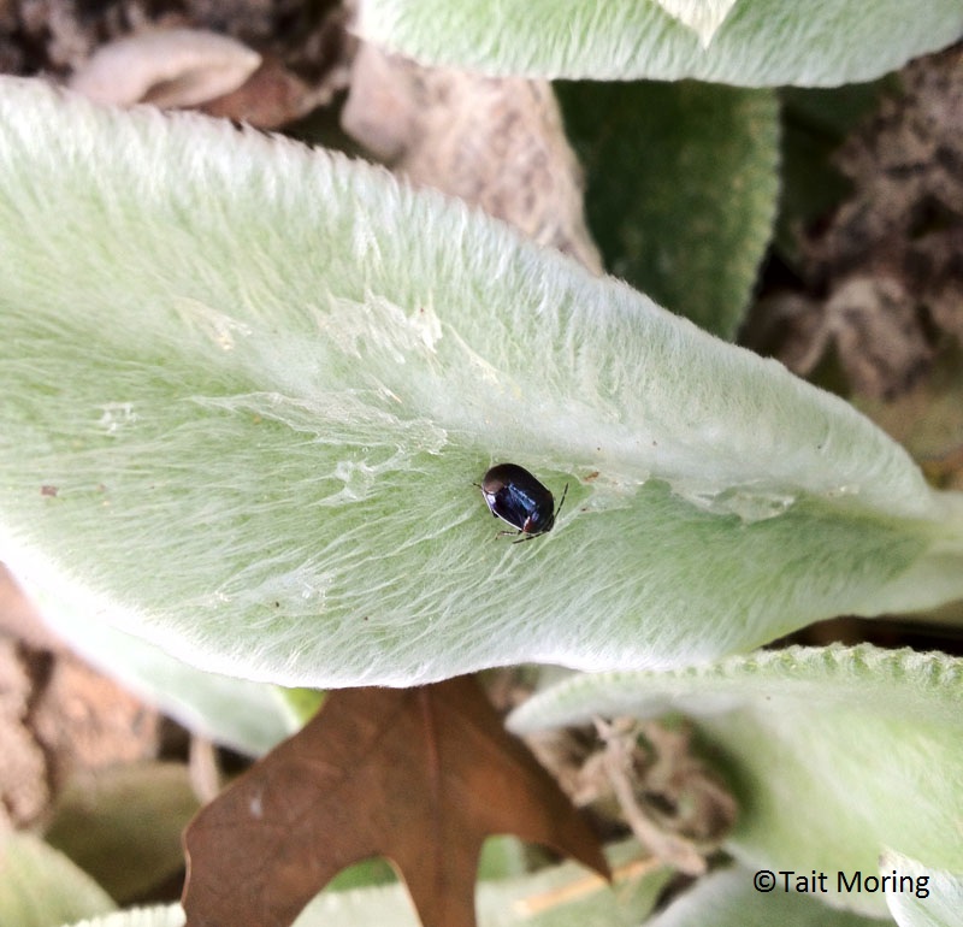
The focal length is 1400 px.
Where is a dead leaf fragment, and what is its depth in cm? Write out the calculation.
Location: (473, 142)
Opposite edges: (353, 70), (601, 260)
Size in the image = √((601 - 353)² + (260 - 70)²) = 312 px
True size ≈ 2.4 cm
Distance from the camera = focal length · true size / size in the image = 1400 · 2.4 / 312 = 10.8 cm
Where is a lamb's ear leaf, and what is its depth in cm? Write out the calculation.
Location: (675, 182)
Opposite edges: (632, 83), (738, 326)
Size in the image = √((738 - 632)² + (326 - 83)²) = 265 px
True size ≈ 2.1 cm
Distance from the camera = focal length · true size / size in the image = 1400 · 2.1 / 265 = 11.1 cm
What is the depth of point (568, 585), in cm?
8.6
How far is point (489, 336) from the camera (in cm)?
7.7
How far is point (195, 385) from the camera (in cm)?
7.6
